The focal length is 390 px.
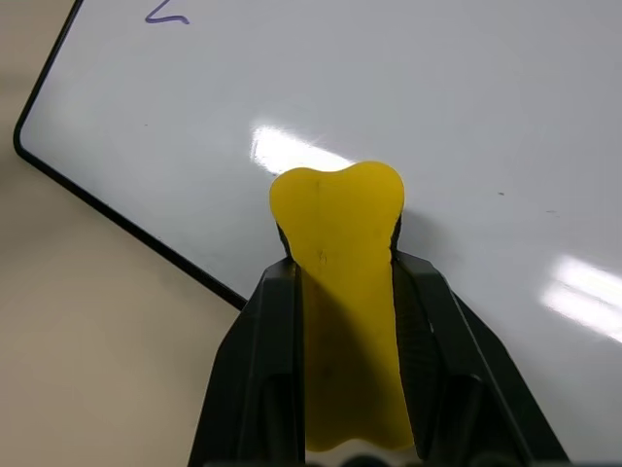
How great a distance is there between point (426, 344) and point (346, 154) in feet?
0.24

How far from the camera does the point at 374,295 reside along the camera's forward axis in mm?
93

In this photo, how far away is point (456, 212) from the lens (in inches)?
4.50

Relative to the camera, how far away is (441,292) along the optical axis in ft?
0.25

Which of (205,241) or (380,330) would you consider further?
(205,241)

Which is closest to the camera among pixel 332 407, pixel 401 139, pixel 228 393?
pixel 228 393

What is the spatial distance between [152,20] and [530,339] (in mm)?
184

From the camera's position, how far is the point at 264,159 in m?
0.13

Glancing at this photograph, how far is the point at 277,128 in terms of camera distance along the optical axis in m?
0.14

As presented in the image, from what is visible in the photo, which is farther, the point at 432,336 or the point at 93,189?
the point at 93,189

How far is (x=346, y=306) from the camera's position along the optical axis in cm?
9.3

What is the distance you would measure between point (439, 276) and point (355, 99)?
74 millimetres

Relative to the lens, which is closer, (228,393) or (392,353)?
(228,393)

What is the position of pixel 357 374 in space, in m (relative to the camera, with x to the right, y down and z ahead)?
(0.012, 0.033, 0.090)

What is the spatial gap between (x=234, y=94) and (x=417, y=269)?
0.321 ft

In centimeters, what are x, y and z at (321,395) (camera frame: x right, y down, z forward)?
(0.3, 3.7, 8.8)

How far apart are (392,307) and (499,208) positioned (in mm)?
47

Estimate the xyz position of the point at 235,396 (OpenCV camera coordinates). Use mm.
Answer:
(-11, 26, 61)

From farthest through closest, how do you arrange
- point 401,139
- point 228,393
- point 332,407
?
point 401,139, point 332,407, point 228,393

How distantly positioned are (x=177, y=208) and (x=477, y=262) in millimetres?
103

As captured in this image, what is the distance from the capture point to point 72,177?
0.16 metres

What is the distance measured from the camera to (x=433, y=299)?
0.07 meters

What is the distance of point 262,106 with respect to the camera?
13.8 centimetres
